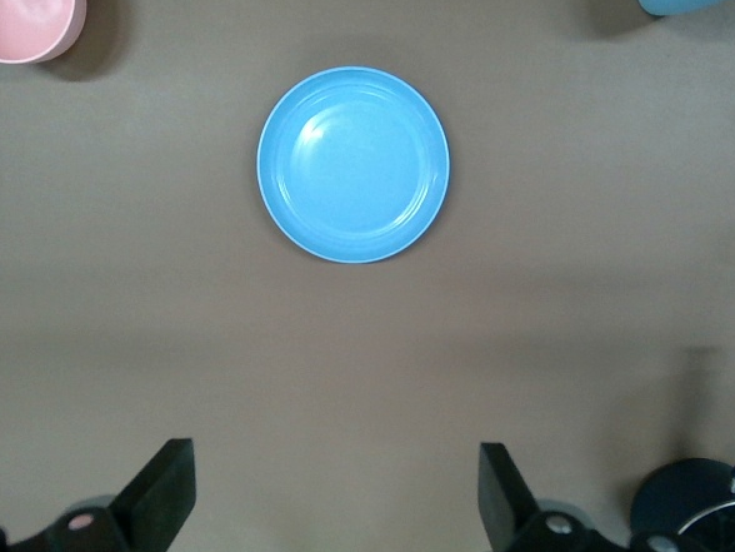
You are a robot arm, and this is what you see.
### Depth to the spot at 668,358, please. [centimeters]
approx. 55.9 cm

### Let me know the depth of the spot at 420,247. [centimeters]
approx. 53.7 cm

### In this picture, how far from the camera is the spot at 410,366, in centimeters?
approx. 56.7 cm

